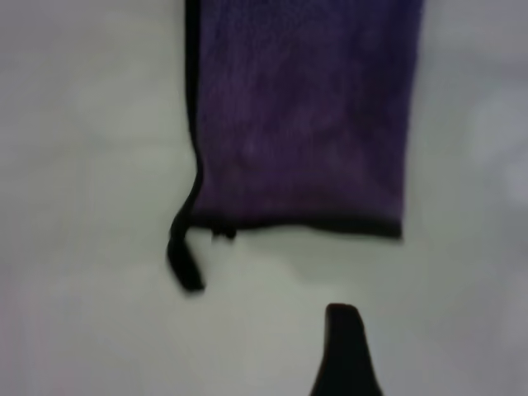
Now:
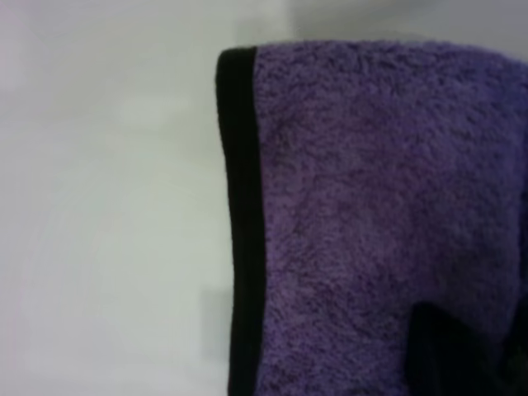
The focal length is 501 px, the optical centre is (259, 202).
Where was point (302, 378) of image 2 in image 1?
[232, 119]
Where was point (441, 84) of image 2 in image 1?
out of view
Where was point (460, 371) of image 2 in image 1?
on the gripper
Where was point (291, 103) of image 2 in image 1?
out of view
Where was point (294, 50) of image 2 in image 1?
out of view
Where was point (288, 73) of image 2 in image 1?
out of view
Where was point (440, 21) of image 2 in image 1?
out of view
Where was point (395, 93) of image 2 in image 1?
out of view
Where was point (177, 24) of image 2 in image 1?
out of view
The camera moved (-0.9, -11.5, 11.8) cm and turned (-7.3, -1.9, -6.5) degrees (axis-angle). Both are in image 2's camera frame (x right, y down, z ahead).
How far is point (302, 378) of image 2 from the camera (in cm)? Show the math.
Same point in image 1: (232, 119)
Lens distortion: small
With the camera's turn undone = (232, 119) rotated by (7.3, 1.9, 6.5) degrees = (262, 50)
Disparity in y = 50 - 378 = -328 px
Pixels from centre = 50 - 202 = -152 px
Depth = (focal length * move down - pixels from centre * move ahead) / disparity = (501 * (-11.5) - (-152) * 11.8) / (-328) = (-5761.5 - (-1793.6)) / (-328) = -3967.9 / (-328) = 12.1 cm
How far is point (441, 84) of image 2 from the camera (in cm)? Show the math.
Same point in image 1: out of view, so can't triangulate
Depth by eye ~ 10.4 cm
